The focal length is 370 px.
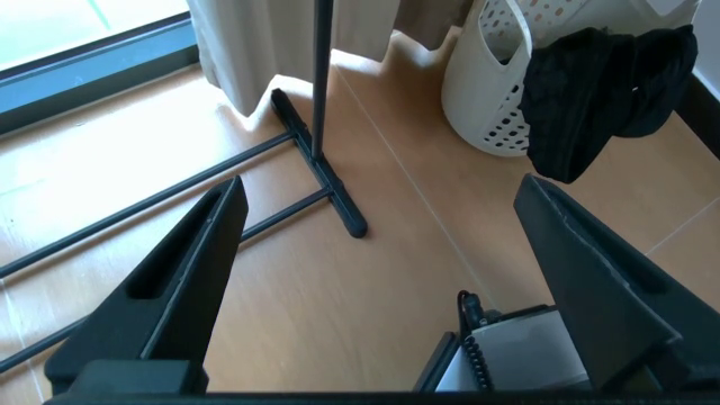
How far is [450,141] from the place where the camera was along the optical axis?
3.110 ft

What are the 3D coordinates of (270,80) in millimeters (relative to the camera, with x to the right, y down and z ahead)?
(-200, -289, 864)

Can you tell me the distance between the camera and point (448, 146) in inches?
37.08

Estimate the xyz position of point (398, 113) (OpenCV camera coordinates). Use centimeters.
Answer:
(11.3, -23.5, 96.1)

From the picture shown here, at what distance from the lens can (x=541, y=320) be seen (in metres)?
0.56

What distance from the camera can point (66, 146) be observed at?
0.84 metres

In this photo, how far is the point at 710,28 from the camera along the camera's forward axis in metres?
0.96

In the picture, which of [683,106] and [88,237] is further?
[683,106]

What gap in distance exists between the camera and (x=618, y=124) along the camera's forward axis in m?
0.60

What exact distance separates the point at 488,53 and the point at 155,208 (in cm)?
75.5

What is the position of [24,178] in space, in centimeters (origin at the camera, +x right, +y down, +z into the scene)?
(-73.1, -5.5, 80.3)

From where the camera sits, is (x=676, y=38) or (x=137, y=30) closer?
(x=676, y=38)

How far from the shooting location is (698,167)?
1.00m

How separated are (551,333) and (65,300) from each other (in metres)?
0.90

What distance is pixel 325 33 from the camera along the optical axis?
475 millimetres

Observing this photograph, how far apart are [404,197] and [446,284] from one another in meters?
0.22

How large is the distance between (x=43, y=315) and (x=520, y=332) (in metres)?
0.88

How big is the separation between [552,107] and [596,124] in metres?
0.08

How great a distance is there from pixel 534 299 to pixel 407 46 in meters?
0.74

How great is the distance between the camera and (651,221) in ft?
3.04

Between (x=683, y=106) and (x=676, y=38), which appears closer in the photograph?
(x=676, y=38)
